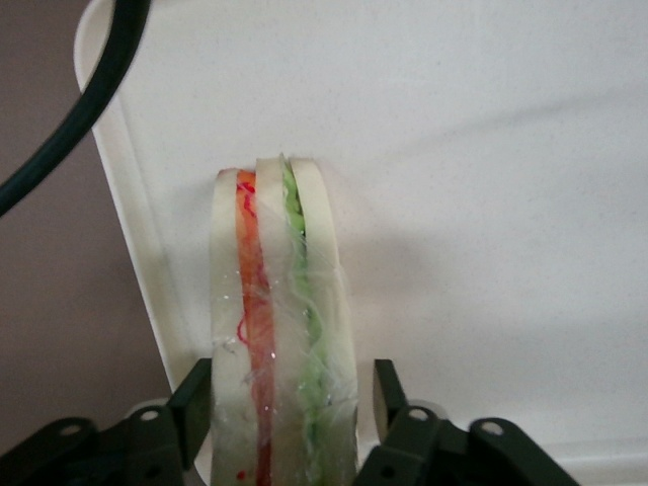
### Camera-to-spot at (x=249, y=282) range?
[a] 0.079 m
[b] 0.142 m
b

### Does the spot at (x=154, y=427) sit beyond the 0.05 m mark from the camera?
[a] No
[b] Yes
b

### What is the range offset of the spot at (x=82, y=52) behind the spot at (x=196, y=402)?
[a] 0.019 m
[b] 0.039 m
b

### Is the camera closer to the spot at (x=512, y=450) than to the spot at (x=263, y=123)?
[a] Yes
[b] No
a

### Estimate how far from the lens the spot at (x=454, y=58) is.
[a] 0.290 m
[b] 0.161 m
b

